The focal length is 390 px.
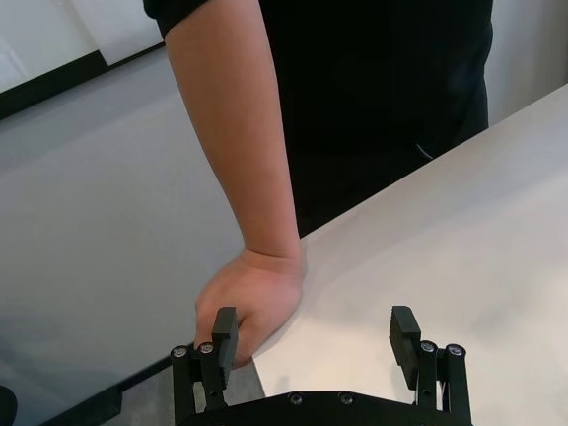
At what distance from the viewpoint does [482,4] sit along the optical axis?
428mm

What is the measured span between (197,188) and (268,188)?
983 mm

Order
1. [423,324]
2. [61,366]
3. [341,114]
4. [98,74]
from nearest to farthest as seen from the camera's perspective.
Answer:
1. [423,324]
2. [341,114]
3. [98,74]
4. [61,366]

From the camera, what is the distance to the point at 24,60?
993 millimetres

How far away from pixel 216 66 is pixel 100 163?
0.980 meters

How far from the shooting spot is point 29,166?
1.076 metres

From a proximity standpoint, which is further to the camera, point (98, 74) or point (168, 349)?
point (168, 349)

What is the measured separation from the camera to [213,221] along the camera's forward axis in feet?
4.329

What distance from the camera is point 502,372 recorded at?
19.9 cm

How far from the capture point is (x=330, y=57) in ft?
1.360

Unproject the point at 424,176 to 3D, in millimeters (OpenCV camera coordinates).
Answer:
(148, -39, 405)

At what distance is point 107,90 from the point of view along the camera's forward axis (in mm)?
1069

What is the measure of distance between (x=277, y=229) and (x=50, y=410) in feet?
5.105

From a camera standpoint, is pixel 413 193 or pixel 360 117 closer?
pixel 413 193

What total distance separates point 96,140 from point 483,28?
3.314ft

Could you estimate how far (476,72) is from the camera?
0.484 metres

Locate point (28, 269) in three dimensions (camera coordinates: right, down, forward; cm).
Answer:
(-78.2, 17.4, 118.0)

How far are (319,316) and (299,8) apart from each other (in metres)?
0.299

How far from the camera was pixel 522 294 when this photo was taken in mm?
237

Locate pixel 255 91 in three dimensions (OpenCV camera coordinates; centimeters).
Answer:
(-2.1, -9.1, 29.2)

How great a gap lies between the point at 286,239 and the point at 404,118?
0.828ft

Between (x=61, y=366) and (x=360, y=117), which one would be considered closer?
(x=360, y=117)

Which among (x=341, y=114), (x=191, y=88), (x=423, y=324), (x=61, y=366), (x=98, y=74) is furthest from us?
(x=61, y=366)
